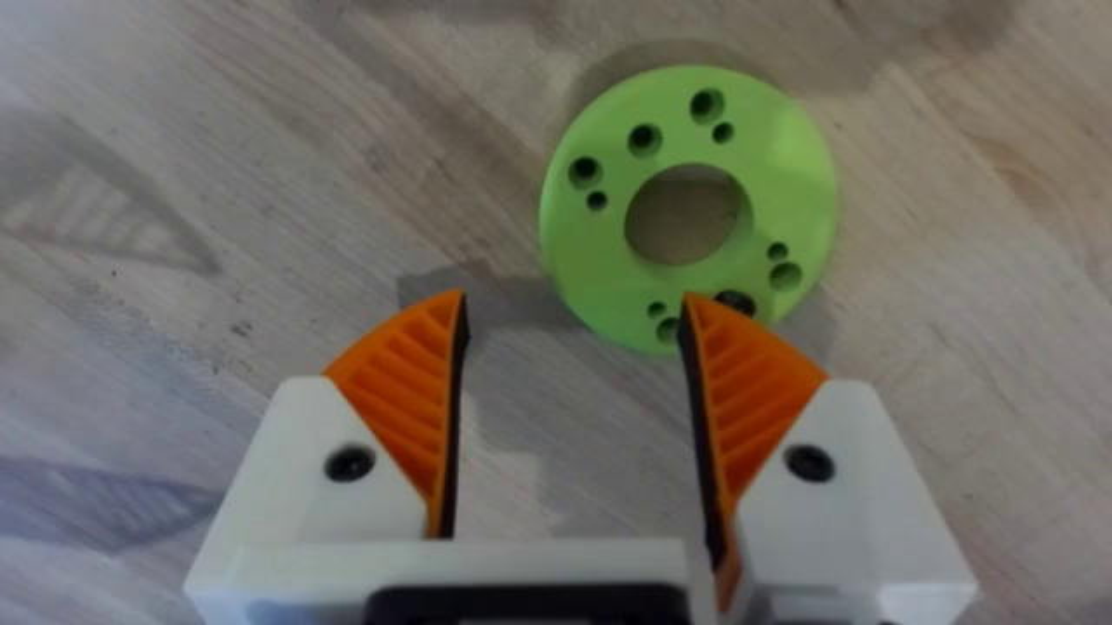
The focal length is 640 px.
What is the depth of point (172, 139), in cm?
20.5
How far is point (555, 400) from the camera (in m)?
0.24
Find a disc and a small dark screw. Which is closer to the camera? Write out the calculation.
Disc: pixel (692, 113), depth ≈ 18.5 cm
Small dark screw: pixel (808, 460), depth ≈ 11.8 cm
Depths: 11.8 < 18.5
Answer: small dark screw
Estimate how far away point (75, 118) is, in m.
0.20
